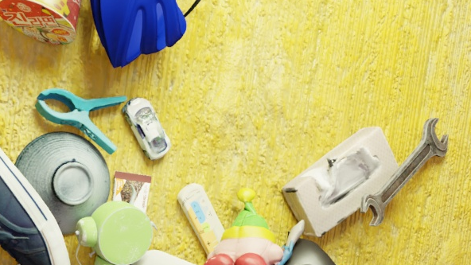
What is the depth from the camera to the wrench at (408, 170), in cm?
111.6
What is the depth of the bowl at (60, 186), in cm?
94.2
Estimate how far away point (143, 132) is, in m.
0.980
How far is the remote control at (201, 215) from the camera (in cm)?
104.2
